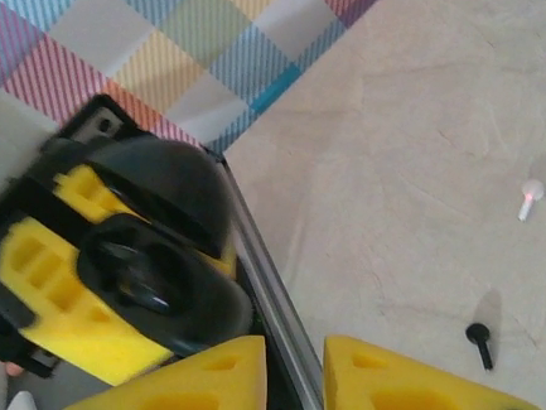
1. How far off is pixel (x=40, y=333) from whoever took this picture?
Pixel (x=40, y=333) sits about 133 millimeters away.
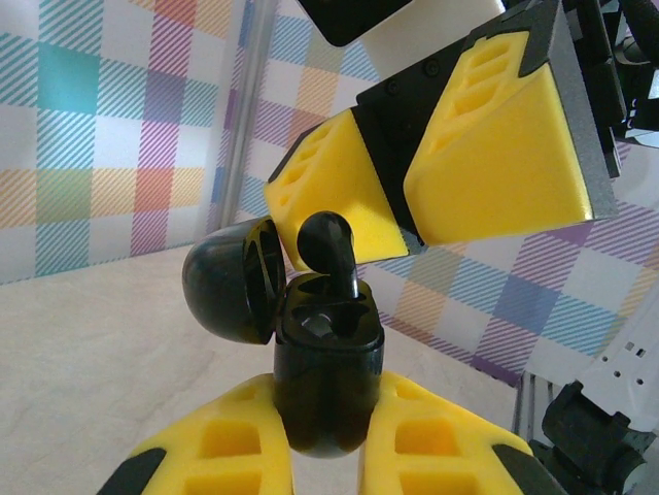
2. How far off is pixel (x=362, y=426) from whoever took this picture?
Pixel (x=362, y=426) sits about 71 millimeters away.
